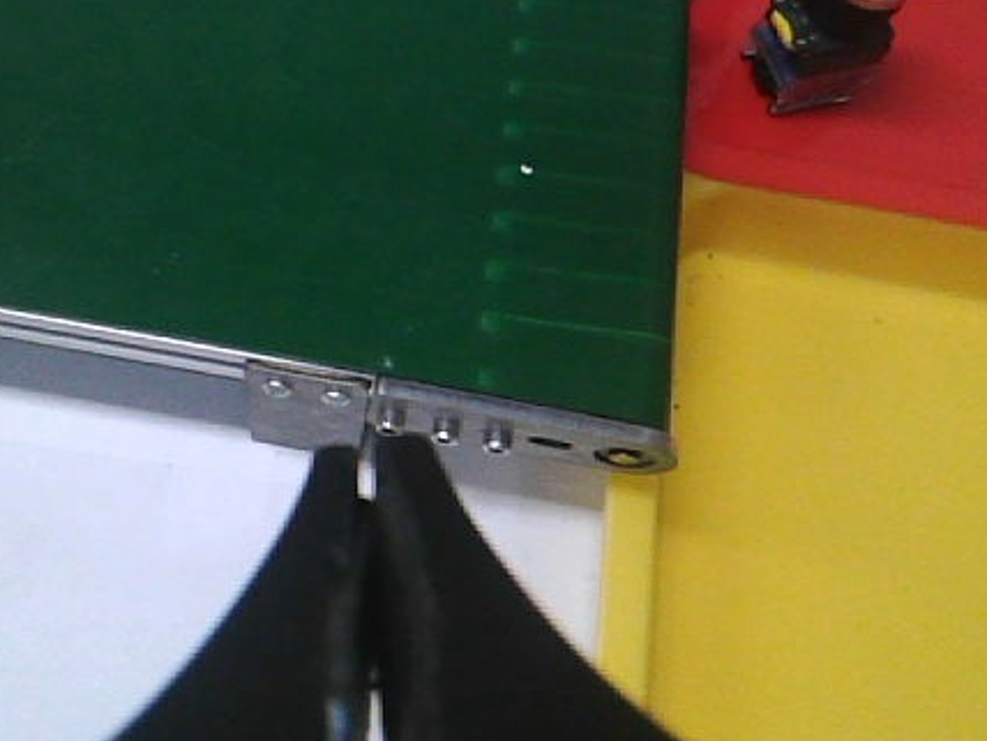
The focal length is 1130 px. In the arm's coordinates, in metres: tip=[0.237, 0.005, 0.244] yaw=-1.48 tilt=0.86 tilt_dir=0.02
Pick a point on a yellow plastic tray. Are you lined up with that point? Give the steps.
Yellow plastic tray: at (861, 610)
Where the gripper would land if lowered vertically: (333, 731)
Gap right in the picture ≈ 0.157 m
Gap up in the picture ≈ 0.032 m
Picture right, in the arm's axes = (cos(yaw), sin(yaw)) = (cos(-1.48), sin(-1.48)) = (0.091, -0.996)
Picture up, in the arm's axes = (-sin(yaw), cos(yaw)) = (0.996, 0.091)
Move = gap right × picture right + gap up × picture up = 0.157 × (0.091, -0.996) + 0.032 × (0.996, 0.091) = (0.046, -0.153) m
New position = tip + move = (0.237, 0.005) + (0.046, -0.153) = (0.283, -0.148) m
Distance to move = √(0.046² + (-0.153)²) = 0.160 m
Lined up (within 0.02 m)? 0.160 ≥ 0.02, so no
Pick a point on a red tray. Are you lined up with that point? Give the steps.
Red tray: at (983, 121)
Where the gripper would land if lowered vertically: (333, 731)
Gap right in the picture ≈ 0.237 m
Gap up in the picture ≈ 0.201 m
Picture right, in the arm's axes = (cos(yaw), sin(yaw)) = (cos(-1.48), sin(-1.48)) = (0.091, -0.996)
Picture up, in the arm's axes = (-sin(yaw), cos(yaw)) = (0.996, 0.091)
Move = gap right × picture right + gap up × picture up = 0.237 × (0.091, -0.996) + 0.201 × (0.996, 0.091) = (0.222, -0.218) m
New position = tip + move = (0.237, 0.005) + (0.222, -0.218) = (0.459, -0.213) m
Distance to move = √(0.222² + (-0.218)²) = 0.311 m
Lined up (within 0.02 m)? 0.311 ≥ 0.02, so no
